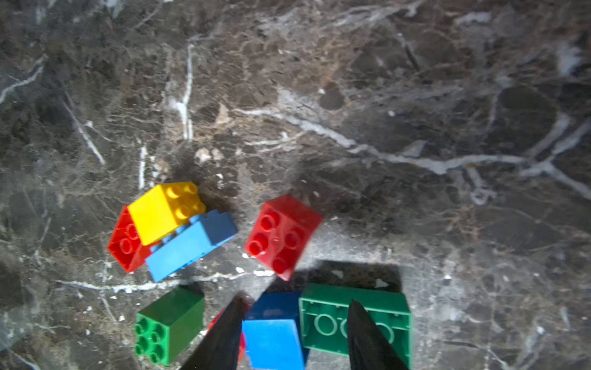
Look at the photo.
**Question:** how far the light blue brick at 192,247 from gripper fingers
I need it in millimetres.
**Answer:** The light blue brick at 192,247 is located 87 mm from the end effector's fingertips.

**Question:** On which side, left or right, of the fingers is the yellow brick at 160,211?
**Answer:** The yellow brick at 160,211 is positioned to the gripper's left.

**Question:** left or right for the red brick at 124,247
**Answer:** With respect to the fingers, the red brick at 124,247 is located on the left.

**Question:** what move, relative to the hand itself, reaches the dark green brick at 393,323
I need it in millimetres.
**Answer:** The gripper-frame move from the fingertips to the dark green brick at 393,323 is 57 mm to the right, 28 mm down and 12 mm forward.

**Question:** how much up/down does the arm need to go, in the gripper frame, to face the yellow brick at 160,211 straight on
I need it in millimetres.
**Answer:** From the hand camera's perspective, the yellow brick at 160,211 is offset from the gripper centerline by 7 mm up.

**Question:** How far ahead, along the approach direction, is the yellow brick at 160,211 from the gripper fingers (millimetres)?
**Answer:** Moving straight along its axis, the tool tip reaches the level of the yellow brick at 160,211 after 65 mm.

